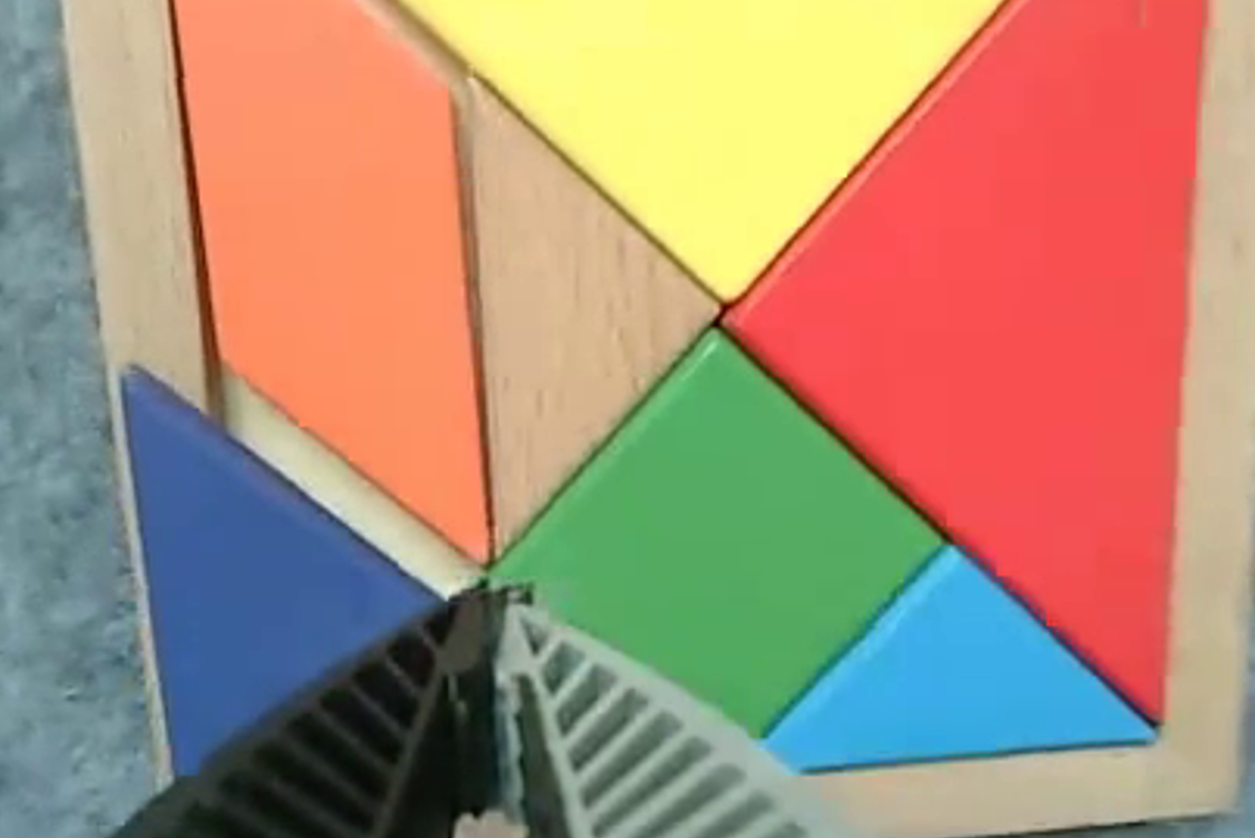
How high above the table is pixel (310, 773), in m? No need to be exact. It's 0.05 m up.
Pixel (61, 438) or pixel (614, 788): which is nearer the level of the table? It's pixel (61, 438).
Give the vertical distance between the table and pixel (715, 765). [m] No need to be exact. Its height is 0.05 m.
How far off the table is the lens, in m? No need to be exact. The camera is at 0.15 m.
